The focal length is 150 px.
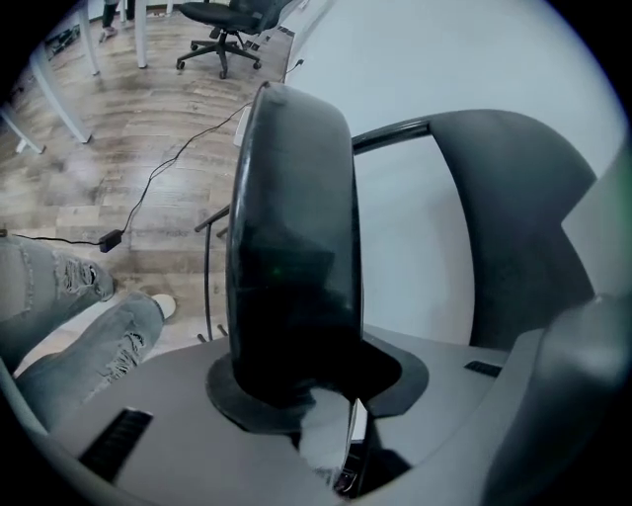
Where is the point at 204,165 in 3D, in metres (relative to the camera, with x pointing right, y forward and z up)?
(-0.552, 0.577, 0.428)

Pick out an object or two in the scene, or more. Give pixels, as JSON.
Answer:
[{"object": "black office chair", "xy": [227, 14]}]

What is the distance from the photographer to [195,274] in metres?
0.553

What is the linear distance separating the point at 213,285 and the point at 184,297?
149mm

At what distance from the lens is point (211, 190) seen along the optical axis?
604 millimetres

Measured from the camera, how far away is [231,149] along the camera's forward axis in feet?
2.144

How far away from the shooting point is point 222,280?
62.4cm

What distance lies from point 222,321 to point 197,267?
278 mm

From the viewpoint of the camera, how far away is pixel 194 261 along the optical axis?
0.553m

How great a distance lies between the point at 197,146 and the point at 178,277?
650mm

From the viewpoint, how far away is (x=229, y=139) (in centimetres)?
64.3

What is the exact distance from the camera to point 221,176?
24.77 inches

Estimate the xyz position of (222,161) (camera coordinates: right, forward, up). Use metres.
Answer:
(-0.485, 0.629, 0.468)

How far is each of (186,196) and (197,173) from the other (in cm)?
12.7

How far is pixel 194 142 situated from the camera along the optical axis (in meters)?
0.532
